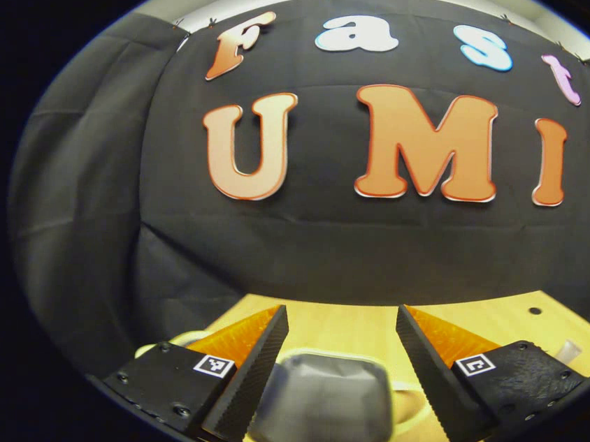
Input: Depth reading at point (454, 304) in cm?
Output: 52.9 cm
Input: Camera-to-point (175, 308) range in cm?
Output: 76.4 cm
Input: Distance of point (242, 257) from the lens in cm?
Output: 71.9 cm
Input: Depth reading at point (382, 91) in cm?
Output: 43.9 cm
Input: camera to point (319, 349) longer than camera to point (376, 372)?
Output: Yep
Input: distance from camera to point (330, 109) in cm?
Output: 49.5 cm
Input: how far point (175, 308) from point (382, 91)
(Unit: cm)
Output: 109.7 cm
